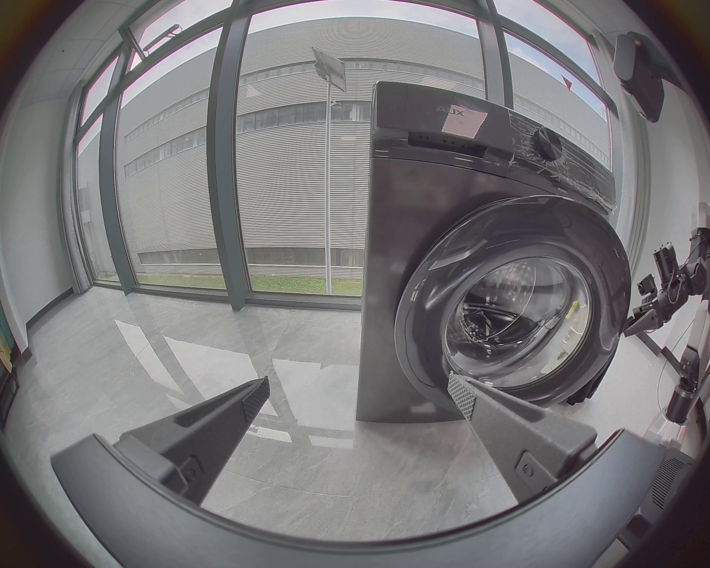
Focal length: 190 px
**Question:** Guess how far point <303, 135> is from the lens.
A: 22 in B: 48 in C: 32 in D: 70 in
**Answer:** C: 32 in

**Question:** Guess how far point <277, 393> is from the lens.
A: 49 in B: 25 in C: 13 in
**Answer:** B: 25 in

**Question:** Guess how far point <336, 406> is from the lens.
A: 39 in B: 62 in C: 15 in D: 24 in
**Answer:** D: 24 in

**Question:** Guess how far point <374, 257> is from the lens.
A: 12 in B: 6 in
**Answer:** A: 12 in

**Question:** Guess how far point <311, 292> is from the lens.
A: 48 in B: 74 in
**Answer:** A: 48 in

**Question:** Guess how far point <489, 164> is from the lens.
A: 6 in B: 9 in C: 4 in
**Answer:** B: 9 in

**Question:** Camera distance of point <341, 111>?
A: 20 in B: 45 in C: 13 in D: 30 in
**Answer:** D: 30 in

